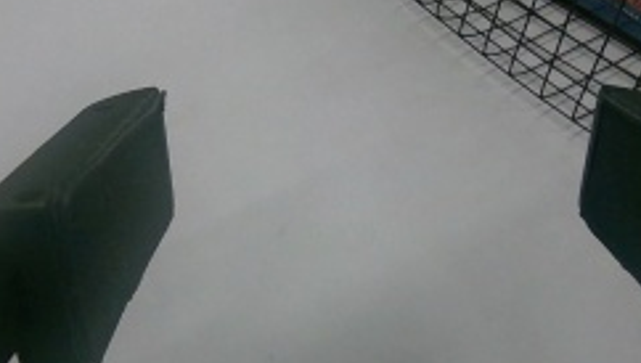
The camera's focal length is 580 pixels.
<question>What's the distance to the point at (252, 59) from the camera position, in inches?</question>
<answer>The point at (252, 59) appears at a camera distance of 8.6 inches.</answer>
<question>How far does the point at (507, 123) lie from the point of view of this shot, in inches?</question>
<answer>The point at (507, 123) lies at roughly 7.4 inches from the camera.</answer>
<question>Say how much deeper the point at (152, 6) sits than the point at (488, 282). Give it in inches.</question>
<answer>Relative to the point at (488, 282), the point at (152, 6) is further back by 3.8 inches.</answer>
<question>Quick one: depth of the point at (372, 213), in inches?</question>
<answer>The z-distance from the camera to the point at (372, 213) is 6.6 inches.</answer>
<question>What's the length of the vector from the point at (152, 6) to the point at (372, 213), in inches?</question>
<answer>The point at (152, 6) and the point at (372, 213) are 5.7 inches apart.</answer>
<question>What's the distance from my viewpoint to the point at (207, 67), in inches?</question>
<answer>From where the picture was taken, the point at (207, 67) is about 8.5 inches away.</answer>
<question>how far apart the point at (274, 67) and the point at (507, 123)
Give it in inches.</question>
<answer>The vector from the point at (274, 67) to the point at (507, 123) has a length of 3.4 inches.</answer>
